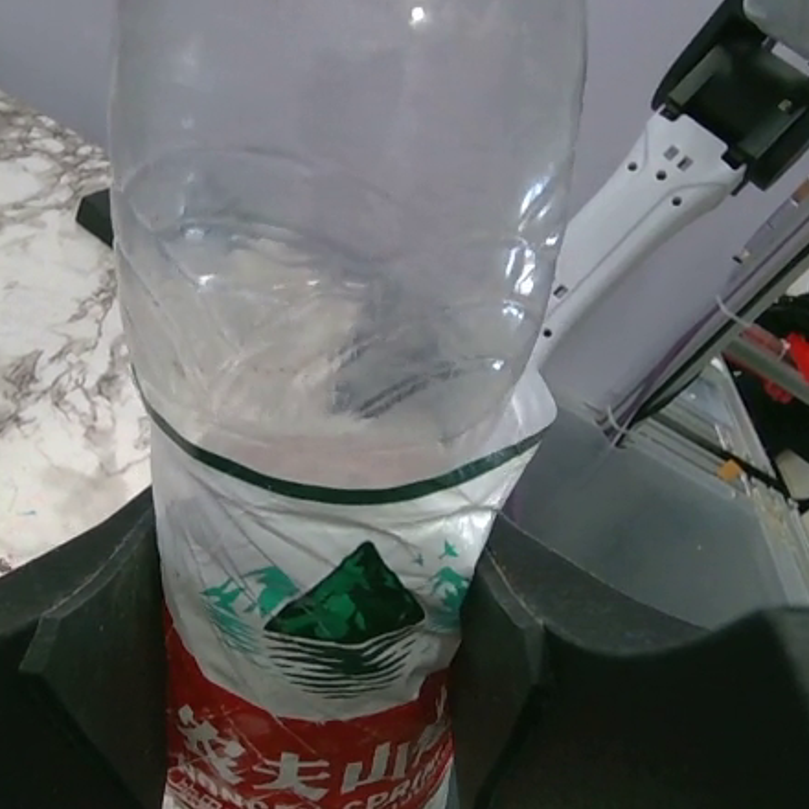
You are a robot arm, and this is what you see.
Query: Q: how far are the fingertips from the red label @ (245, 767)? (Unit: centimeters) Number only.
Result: 5.7
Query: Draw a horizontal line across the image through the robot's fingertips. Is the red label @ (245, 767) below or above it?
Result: below
